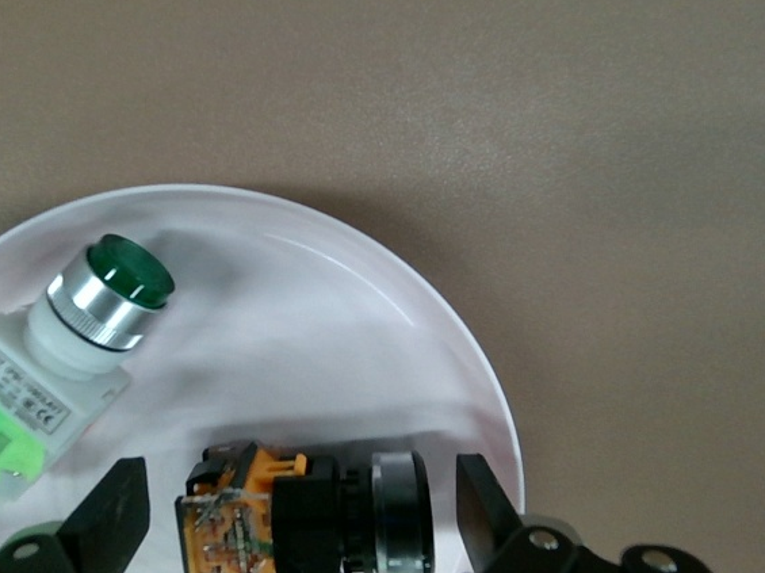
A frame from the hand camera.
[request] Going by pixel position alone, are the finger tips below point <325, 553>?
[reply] no
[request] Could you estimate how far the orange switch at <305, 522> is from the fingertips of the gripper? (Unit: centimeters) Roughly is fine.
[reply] 3
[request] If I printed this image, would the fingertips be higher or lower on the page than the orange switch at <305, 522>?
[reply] higher
